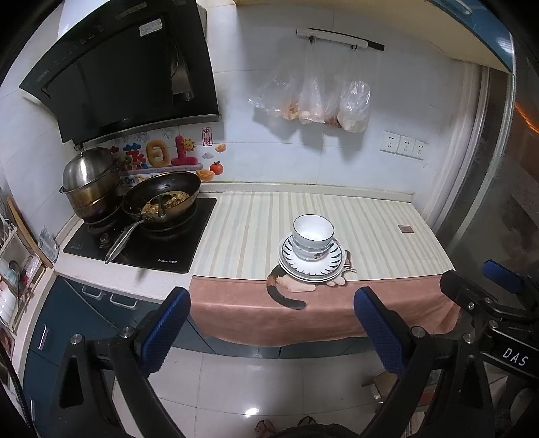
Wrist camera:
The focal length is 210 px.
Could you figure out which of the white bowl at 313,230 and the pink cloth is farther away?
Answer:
white bowl
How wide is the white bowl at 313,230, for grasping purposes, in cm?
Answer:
11.3
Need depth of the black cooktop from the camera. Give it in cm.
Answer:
64.0
